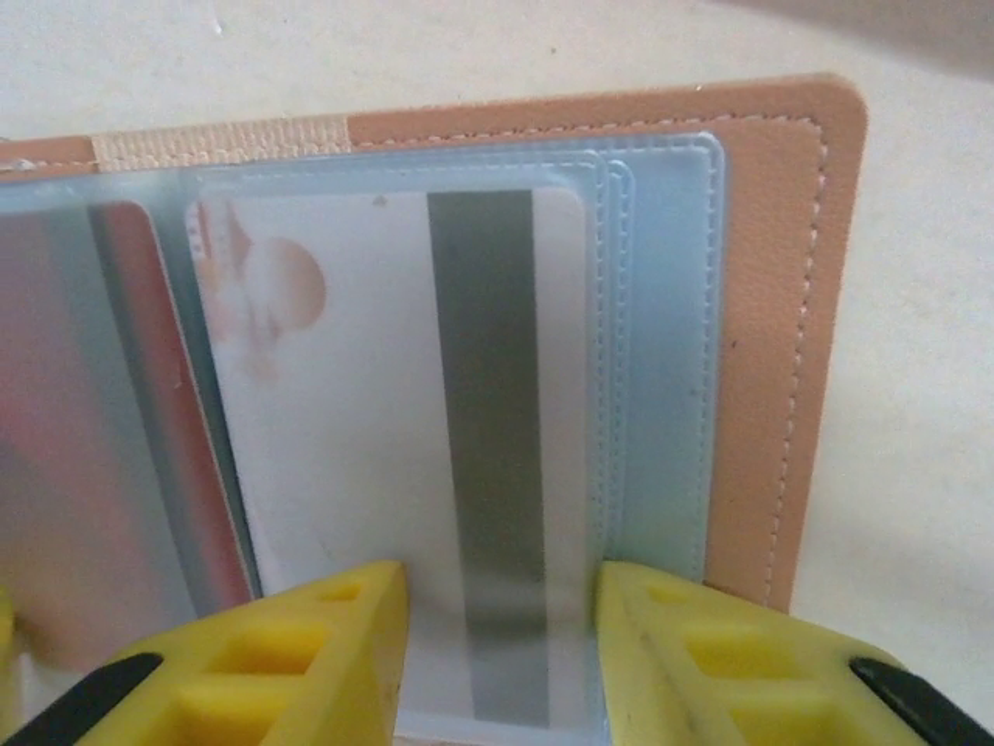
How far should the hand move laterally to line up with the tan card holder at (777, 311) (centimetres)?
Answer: right by 3.4 cm
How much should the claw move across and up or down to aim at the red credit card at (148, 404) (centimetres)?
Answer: left by 6.0 cm, then up by 2.2 cm
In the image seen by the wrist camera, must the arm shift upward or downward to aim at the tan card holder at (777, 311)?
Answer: up
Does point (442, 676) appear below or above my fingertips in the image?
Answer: below
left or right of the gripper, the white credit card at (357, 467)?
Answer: left
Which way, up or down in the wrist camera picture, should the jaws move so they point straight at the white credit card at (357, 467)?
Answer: up
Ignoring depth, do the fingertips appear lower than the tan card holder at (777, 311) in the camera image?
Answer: yes
